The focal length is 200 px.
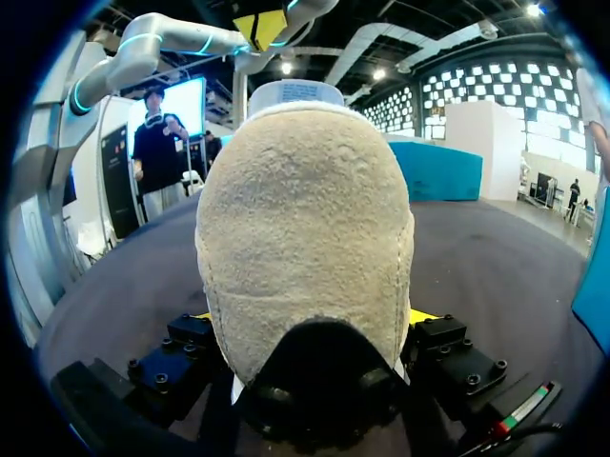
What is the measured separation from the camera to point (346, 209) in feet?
0.17

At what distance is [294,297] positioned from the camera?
2.05 inches

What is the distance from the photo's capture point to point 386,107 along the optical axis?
218.90 inches

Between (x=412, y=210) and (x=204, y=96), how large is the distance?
2.18 metres

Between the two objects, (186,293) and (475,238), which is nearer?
(186,293)

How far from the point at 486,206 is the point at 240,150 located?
61.1 centimetres

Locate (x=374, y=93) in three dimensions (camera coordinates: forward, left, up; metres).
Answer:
(5.735, -2.005, 5.053)

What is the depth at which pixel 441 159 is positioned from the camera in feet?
1.30

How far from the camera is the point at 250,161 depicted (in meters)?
0.05

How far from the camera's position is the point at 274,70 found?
4.49 metres

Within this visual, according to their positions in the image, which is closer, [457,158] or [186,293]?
[186,293]

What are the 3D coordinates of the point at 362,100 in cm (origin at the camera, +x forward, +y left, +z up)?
(603.8, -162.0, 489.2)

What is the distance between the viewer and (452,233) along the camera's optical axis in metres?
0.26

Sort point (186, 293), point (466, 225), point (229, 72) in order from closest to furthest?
point (186, 293), point (466, 225), point (229, 72)

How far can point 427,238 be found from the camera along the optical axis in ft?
0.82

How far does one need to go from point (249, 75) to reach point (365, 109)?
4.20 metres

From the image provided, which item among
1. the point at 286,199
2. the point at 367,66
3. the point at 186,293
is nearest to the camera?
the point at 286,199

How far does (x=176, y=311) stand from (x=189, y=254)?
0.11 meters

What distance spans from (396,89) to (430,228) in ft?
23.47

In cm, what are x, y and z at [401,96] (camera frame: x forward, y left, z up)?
(494.6, -268.7, 443.5)

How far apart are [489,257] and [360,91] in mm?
7528

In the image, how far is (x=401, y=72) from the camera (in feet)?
13.61

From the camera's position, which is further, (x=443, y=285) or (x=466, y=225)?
(x=466, y=225)
